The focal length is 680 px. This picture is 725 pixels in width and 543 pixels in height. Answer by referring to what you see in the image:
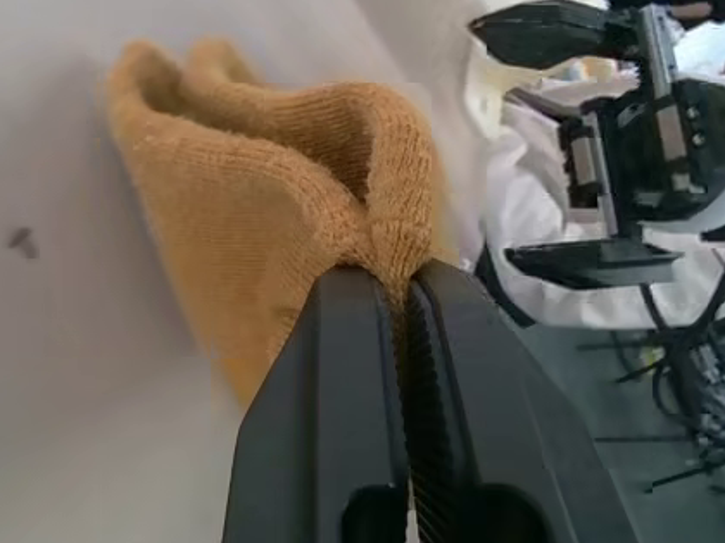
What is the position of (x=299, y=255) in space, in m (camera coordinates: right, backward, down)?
(-0.010, -0.102, -0.002)

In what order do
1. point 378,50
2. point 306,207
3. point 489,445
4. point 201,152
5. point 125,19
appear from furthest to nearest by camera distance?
point 378,50, point 125,19, point 201,152, point 306,207, point 489,445

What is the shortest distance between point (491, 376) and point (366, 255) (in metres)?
0.026

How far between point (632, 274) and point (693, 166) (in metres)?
0.043

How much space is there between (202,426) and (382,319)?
11.2 centimetres

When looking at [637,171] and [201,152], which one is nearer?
[201,152]

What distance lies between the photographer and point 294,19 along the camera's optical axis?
0.988ft

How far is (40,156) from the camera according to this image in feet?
0.535

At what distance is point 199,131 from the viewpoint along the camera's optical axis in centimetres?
13.0

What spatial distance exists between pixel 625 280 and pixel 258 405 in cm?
21.5

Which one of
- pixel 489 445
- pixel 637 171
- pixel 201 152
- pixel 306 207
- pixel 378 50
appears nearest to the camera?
pixel 489 445

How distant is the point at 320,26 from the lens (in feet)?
1.053

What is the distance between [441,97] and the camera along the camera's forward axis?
1.400 feet

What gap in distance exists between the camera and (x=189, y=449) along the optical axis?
0.170 metres

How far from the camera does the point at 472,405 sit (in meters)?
0.068

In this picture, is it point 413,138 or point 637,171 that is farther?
point 637,171

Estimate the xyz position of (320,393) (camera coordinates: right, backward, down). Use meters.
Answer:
(-0.004, -0.067, 0.012)

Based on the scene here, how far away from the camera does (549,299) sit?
876 mm

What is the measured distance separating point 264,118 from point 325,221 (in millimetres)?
43

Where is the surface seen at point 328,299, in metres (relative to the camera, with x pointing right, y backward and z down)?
(-0.004, -0.079, 0.003)

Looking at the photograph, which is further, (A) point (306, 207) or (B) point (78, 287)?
(B) point (78, 287)

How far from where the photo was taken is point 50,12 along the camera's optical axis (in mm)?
181

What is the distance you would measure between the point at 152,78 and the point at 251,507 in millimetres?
148
